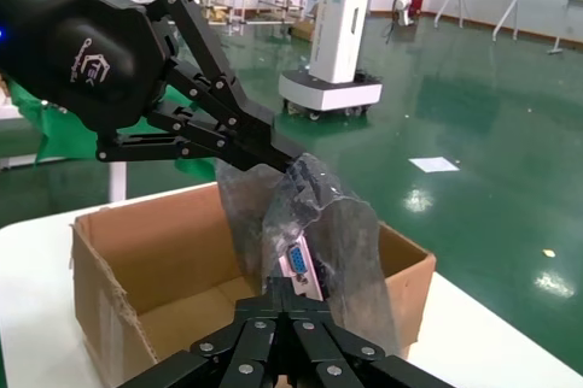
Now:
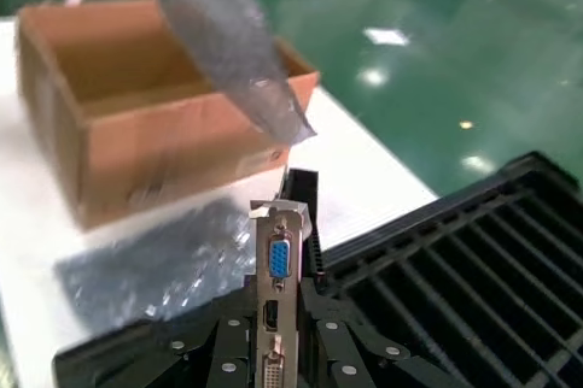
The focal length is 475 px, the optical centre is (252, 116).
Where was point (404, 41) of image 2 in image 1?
[455, 167]
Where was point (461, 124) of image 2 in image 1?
[543, 252]
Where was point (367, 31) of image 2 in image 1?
[412, 161]
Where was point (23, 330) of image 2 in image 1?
out of view
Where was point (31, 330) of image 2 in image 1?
out of view
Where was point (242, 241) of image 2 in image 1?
out of view
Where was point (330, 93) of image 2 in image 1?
hidden
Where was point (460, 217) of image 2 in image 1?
out of view
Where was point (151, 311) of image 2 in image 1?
out of view
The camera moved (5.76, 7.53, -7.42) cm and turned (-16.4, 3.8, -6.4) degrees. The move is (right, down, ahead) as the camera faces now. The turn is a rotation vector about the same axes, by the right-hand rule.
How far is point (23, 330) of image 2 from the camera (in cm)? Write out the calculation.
In image 1: out of view, so can't triangulate
Depth ≈ 43.7 cm
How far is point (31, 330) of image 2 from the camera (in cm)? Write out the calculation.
In image 1: out of view, so can't triangulate
Depth ≈ 43.9 cm
